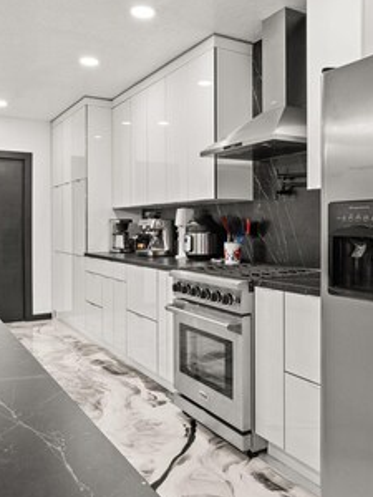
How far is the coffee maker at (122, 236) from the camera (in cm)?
493.8
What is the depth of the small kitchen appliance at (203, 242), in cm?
381.4
